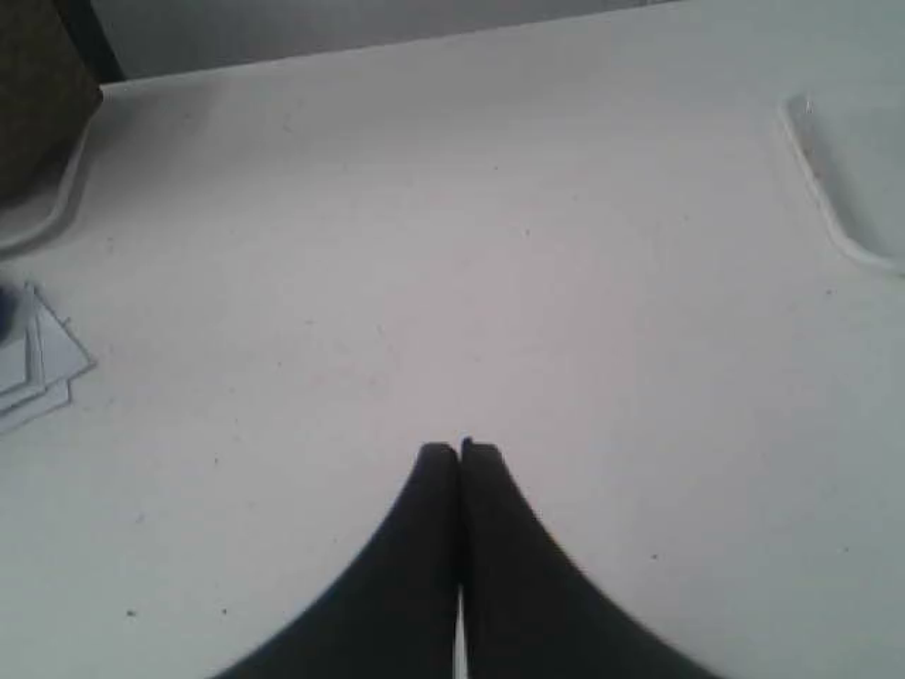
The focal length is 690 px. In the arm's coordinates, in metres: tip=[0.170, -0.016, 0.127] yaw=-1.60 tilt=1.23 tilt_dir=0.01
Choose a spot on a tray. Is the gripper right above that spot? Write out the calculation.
Tray: pixel (847, 176)
Where the gripper would land: below the picture
Offset right in the picture ~ 0.219 m
Offset up in the picture ~ 0.293 m
Picture right, in the arm's axes = (cos(yaw), sin(yaw)) = (cos(-1.60), sin(-1.60)) = (-0.029, -1.000)
Picture up, in the arm's axes = (-sin(yaw), cos(yaw)) = (1.000, -0.029)
Move = offset right * picture right + offset up * picture up = 0.219 * (-0.029, -1.000) + 0.293 * (1.000, -0.029) = (0.287, -0.227) m
Target = tip + move = (0.170, -0.016) + (0.287, -0.227) = (0.457, -0.243) m
Distance to move = sqrt(0.287**2 + (-0.227)**2) = 0.366 m
Lined up (within 0.02 m)? 0.366 >= 0.02, so no
